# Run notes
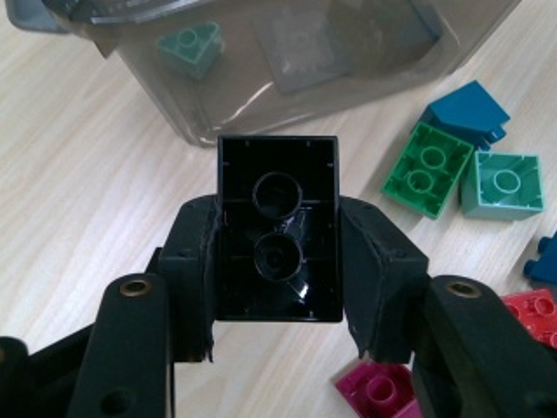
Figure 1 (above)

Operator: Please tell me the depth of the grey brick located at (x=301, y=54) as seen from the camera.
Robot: 17.6 centimeters.
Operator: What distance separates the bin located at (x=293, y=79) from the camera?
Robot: 19.4 centimeters.
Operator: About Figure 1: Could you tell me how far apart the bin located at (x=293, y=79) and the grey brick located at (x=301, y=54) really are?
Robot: 1.9 centimeters.
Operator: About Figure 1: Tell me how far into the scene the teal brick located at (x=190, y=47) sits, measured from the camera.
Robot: 14.5 centimeters.
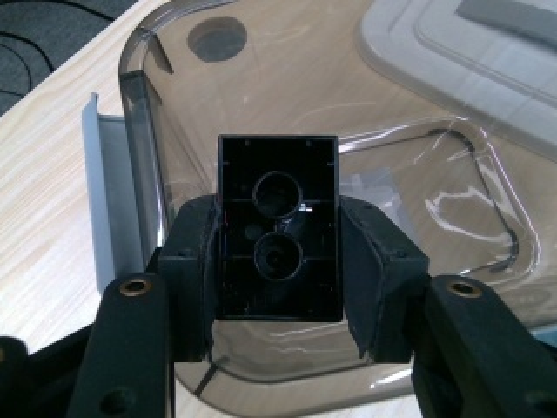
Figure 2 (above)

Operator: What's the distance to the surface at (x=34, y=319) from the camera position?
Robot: 23.2 centimeters.
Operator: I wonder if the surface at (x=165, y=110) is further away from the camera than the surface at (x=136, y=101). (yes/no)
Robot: Yes.
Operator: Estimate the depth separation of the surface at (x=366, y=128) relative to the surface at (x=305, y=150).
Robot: 18.1 centimeters.
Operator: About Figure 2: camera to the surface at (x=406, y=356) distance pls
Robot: 8.0 centimeters.
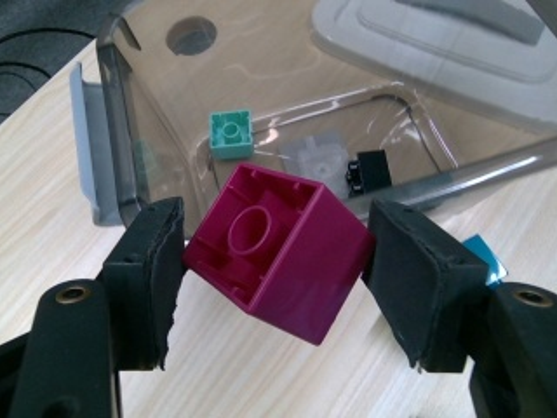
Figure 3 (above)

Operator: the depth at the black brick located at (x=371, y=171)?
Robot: 26.3 centimeters.
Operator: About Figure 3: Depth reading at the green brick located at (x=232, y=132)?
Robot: 29.3 centimeters.
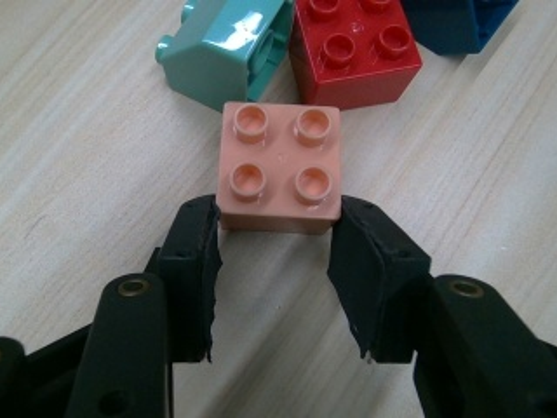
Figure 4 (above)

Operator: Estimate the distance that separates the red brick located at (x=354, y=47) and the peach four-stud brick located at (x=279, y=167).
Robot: 4.6 centimeters.
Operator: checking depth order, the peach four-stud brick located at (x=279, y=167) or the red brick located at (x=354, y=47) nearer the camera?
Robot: The peach four-stud brick.
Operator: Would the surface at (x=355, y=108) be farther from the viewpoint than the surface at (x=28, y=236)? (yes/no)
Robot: Yes.
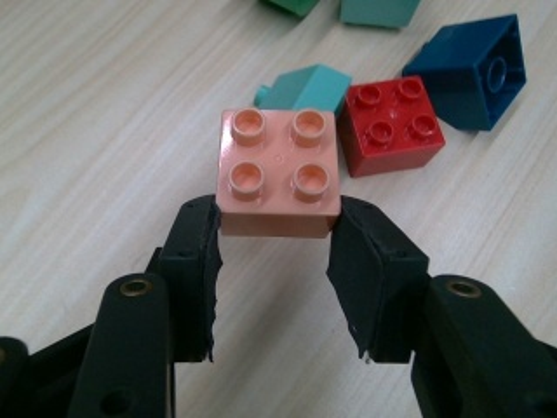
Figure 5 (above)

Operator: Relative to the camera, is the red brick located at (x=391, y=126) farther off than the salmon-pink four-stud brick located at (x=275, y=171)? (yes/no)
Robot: Yes.
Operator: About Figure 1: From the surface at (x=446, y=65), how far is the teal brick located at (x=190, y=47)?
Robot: 16.2 centimeters.
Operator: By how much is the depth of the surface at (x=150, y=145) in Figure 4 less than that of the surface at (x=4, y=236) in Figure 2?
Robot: 13.3 centimeters.
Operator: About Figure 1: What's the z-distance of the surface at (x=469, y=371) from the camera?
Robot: 5.6 centimeters.
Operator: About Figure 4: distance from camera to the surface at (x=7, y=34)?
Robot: 12.4 centimeters.
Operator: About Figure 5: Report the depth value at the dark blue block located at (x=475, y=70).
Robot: 14.4 centimeters.
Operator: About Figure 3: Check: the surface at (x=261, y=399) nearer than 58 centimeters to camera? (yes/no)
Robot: Yes.
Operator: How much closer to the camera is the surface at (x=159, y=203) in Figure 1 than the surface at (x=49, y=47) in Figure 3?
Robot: 98.7 centimeters.
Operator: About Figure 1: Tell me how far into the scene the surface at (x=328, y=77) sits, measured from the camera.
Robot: 20.5 centimeters.
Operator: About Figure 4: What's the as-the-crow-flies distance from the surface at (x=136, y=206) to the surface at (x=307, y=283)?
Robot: 5.6 centimeters.
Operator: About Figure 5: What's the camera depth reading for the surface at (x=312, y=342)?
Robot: 13.8 centimeters.
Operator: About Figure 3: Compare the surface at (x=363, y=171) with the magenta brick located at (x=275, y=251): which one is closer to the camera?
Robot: The magenta brick located at (x=275, y=251).
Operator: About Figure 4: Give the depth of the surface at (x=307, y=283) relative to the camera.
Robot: 11.2 centimeters.
